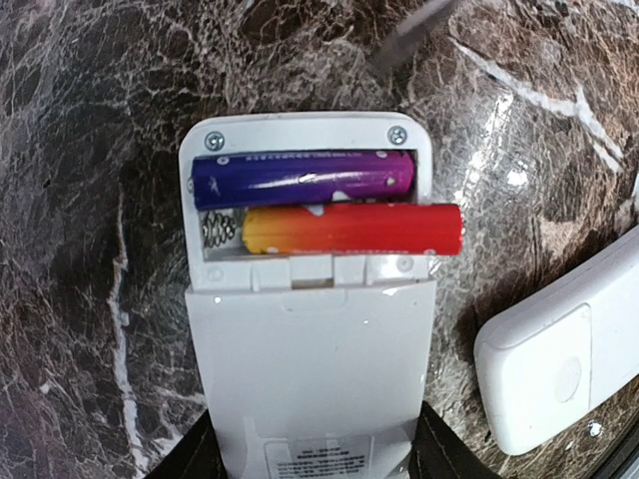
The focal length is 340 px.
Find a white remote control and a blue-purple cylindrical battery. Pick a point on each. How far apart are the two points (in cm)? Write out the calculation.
White remote control: pixel (560, 351), depth: about 7.4 cm
Blue-purple cylindrical battery: pixel (281, 177), depth: about 6.3 cm
Gap in the image plane: about 8.6 cm
Depth gap = 7.4 - 6.3 = 1.1 cm
Total distance = sqrt(gap in the image plane^2 + depth gap^2) = sqrt(8.6^2 + 1.1^2) = 8.7 cm
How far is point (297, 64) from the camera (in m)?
0.075
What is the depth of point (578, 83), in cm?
7.5
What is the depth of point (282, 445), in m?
0.078
